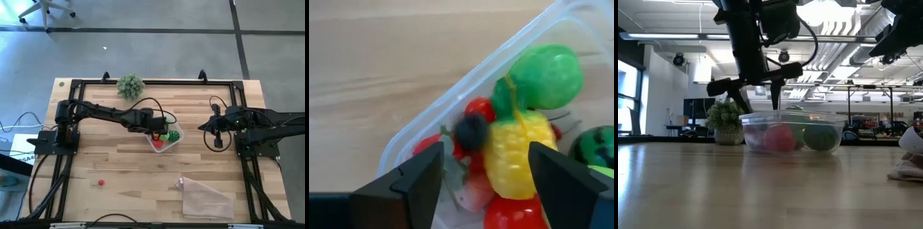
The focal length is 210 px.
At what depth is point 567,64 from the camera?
0.135m

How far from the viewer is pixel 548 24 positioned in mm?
194

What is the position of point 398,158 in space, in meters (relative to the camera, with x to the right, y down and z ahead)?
(-0.050, 0.035, 0.166)

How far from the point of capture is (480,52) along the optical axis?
18.4cm

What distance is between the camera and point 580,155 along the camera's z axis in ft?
0.487

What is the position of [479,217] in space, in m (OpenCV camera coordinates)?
(0.015, 0.086, 0.171)

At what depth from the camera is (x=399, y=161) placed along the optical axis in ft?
0.545

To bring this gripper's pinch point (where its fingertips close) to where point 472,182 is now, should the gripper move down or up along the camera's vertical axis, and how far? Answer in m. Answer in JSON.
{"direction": "down", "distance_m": 0.024}

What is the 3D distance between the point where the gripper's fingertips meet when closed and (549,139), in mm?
41

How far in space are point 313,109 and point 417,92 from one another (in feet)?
0.273

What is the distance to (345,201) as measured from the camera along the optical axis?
3.5cm

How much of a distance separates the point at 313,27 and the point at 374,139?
0.103 m

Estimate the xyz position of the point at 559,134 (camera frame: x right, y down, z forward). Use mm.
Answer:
(87, 18, 177)

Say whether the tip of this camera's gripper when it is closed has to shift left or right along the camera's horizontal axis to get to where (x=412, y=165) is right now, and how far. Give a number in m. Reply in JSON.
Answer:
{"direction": "left", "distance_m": 0.034}

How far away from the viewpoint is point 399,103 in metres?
0.174

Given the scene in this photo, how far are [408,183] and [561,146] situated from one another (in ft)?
0.529

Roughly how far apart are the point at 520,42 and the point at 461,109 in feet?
0.273

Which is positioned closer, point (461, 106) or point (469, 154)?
point (469, 154)

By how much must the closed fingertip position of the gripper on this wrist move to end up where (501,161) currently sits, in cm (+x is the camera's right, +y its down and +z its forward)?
(0.7, 0.7, 0.9)

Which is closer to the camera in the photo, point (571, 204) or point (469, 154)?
point (571, 204)

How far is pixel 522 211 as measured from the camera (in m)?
0.124

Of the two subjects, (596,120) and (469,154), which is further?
(596,120)

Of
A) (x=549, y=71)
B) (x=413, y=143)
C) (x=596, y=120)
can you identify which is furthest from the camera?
(x=596, y=120)

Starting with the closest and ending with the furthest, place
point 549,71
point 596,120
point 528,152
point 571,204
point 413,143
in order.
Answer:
1. point 571,204
2. point 528,152
3. point 549,71
4. point 413,143
5. point 596,120

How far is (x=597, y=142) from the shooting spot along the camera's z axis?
0.142 m

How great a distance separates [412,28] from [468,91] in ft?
0.241

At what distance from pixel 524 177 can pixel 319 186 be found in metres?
0.160
